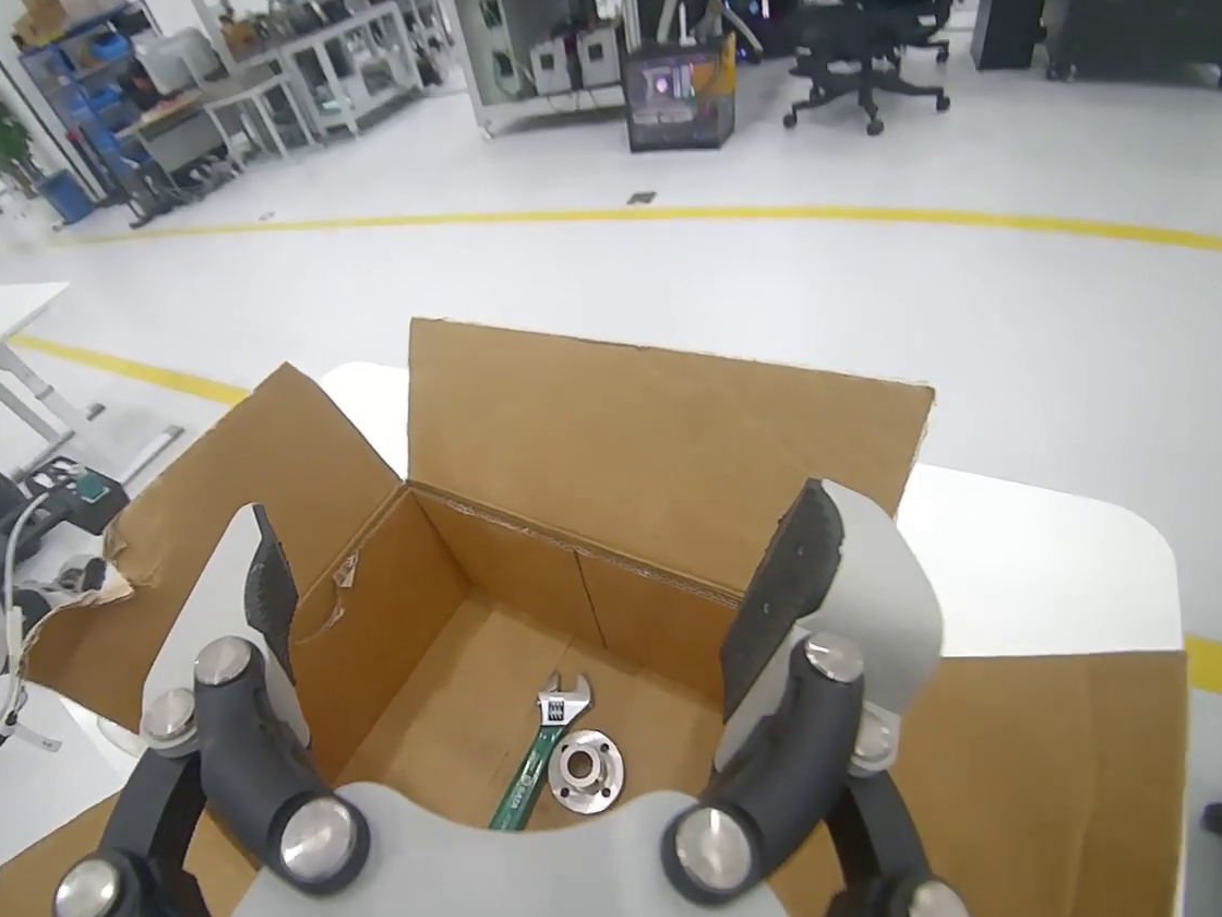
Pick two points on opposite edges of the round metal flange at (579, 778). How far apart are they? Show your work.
True size ≈ 5.7 cm
Endpoints: (557, 801), (614, 744)
Apparent size = √((614 − 557)² + (801 − 744)²) = 81 px
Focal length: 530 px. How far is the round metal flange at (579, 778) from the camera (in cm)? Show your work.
Depth = focal length × true size ÷ apparent size = 530 × 5.7 ÷ 81 = 37.3 cm
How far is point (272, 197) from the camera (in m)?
3.486
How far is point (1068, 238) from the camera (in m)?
1.479
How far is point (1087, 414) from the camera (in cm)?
112.4
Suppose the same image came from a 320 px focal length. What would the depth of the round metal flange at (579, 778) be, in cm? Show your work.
Depth = focal length × true size ÷ apparent size = 320 × 5.7 ÷ 81 = 22.5 cm
